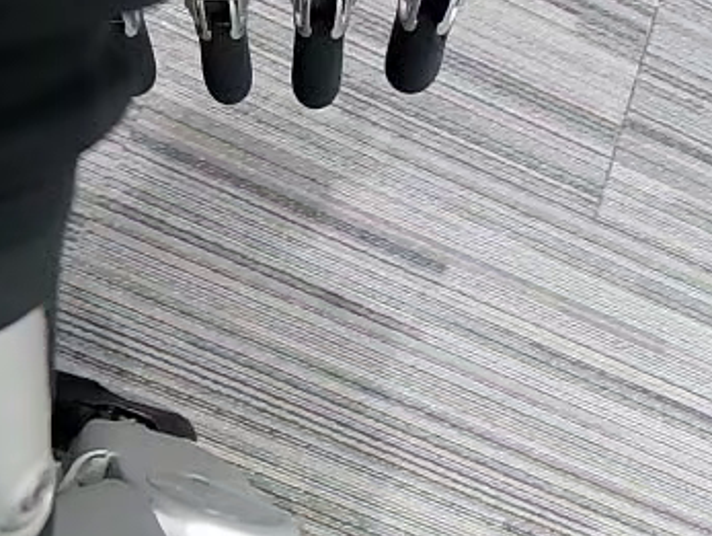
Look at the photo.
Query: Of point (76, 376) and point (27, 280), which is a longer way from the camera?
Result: Point (76, 376)
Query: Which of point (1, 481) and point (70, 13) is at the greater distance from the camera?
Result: Point (1, 481)
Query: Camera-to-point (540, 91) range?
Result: About 70.8 cm
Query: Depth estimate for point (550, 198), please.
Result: About 69.4 cm
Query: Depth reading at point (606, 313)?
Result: About 69.2 cm
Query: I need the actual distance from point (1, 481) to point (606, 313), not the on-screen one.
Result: About 68.2 cm
